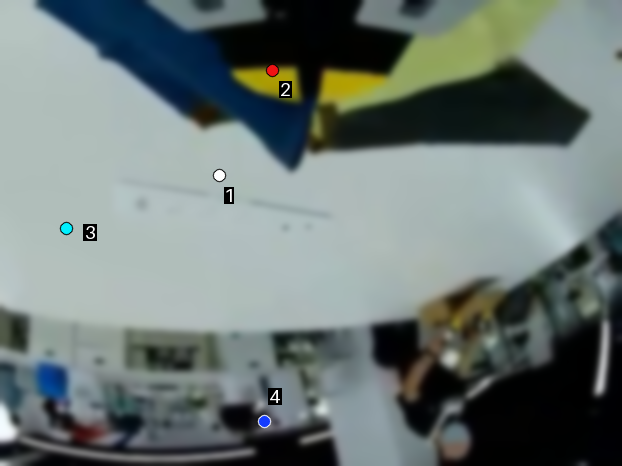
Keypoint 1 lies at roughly 31.2cm from the camera.
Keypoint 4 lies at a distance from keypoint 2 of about 509.3cm.
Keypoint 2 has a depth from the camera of 8.3cm.
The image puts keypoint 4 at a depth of 400.7cm.
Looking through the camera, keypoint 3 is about 31.2cm away.
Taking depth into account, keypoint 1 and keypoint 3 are 26.0cm apart.
